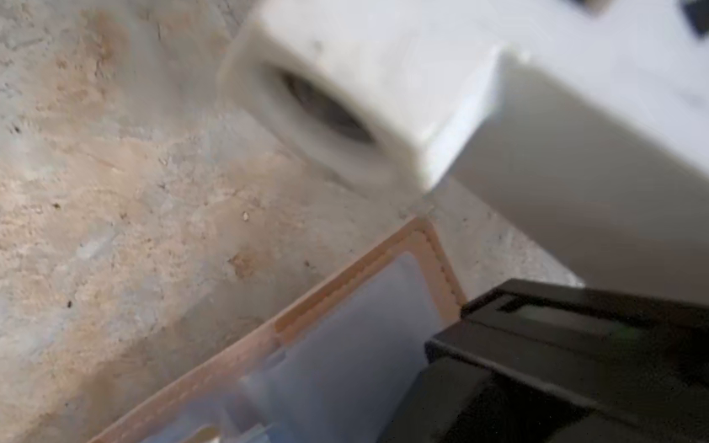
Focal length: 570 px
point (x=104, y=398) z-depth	11.0 centimetres
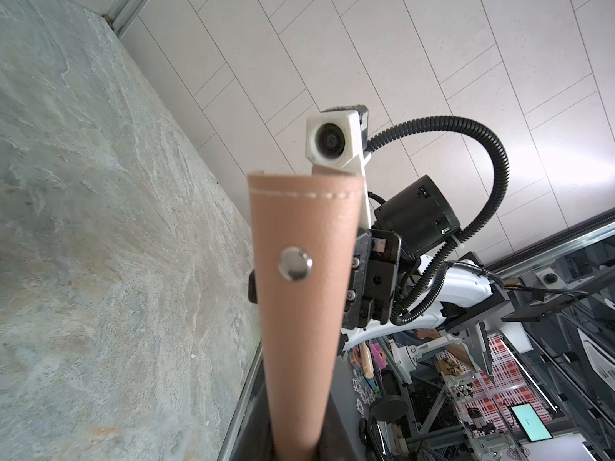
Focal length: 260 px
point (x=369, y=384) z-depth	88.0 centimetres
